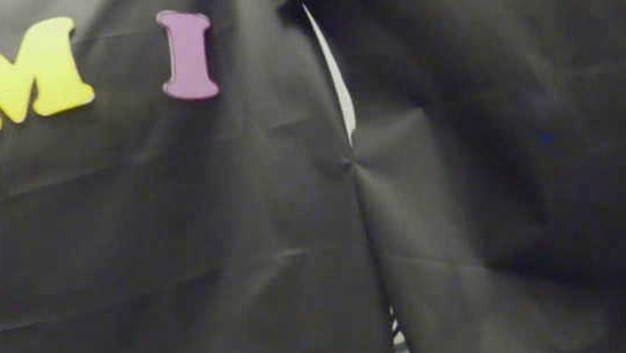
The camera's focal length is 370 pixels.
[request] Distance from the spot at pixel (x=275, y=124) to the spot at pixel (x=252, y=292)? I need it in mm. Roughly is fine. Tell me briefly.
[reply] Roughly 548 millimeters.
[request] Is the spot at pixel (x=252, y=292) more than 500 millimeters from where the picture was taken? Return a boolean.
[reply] true
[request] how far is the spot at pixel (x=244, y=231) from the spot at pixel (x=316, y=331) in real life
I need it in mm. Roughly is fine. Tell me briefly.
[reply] Roughly 424 millimeters in a straight line.
